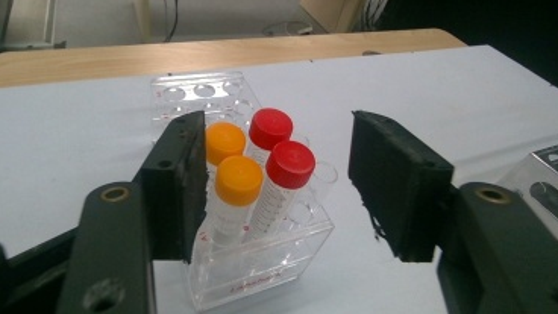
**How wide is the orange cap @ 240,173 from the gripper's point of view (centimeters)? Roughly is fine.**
2

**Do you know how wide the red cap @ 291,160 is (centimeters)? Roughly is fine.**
2

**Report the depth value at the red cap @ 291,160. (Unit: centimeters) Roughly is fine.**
15

